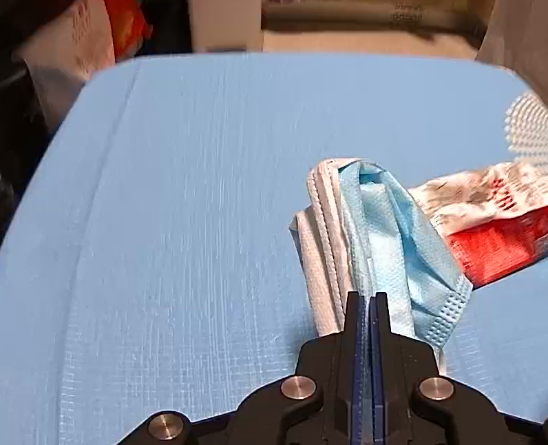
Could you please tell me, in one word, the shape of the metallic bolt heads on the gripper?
Round
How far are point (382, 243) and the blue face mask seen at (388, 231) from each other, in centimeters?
0.5 cm
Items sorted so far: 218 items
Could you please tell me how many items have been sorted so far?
218 items
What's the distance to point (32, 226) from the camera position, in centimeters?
27.0 cm
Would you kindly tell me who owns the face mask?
I'm sorry, but the photo can't show who owns the face mask.
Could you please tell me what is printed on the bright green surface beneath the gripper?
The surface beneath the gripper is actually light blue rather than bright green, and no printing is visible on it.
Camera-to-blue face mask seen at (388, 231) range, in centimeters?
14.9 cm
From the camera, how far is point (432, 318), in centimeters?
15.1 cm
